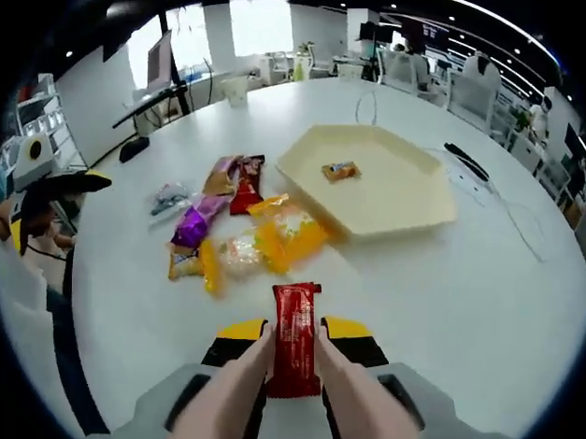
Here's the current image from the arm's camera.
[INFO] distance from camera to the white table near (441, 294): 5 in
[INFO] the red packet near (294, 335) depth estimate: 4 in
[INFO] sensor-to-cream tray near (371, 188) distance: 8 in
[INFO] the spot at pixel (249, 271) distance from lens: 6 in
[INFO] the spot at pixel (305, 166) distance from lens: 9 in
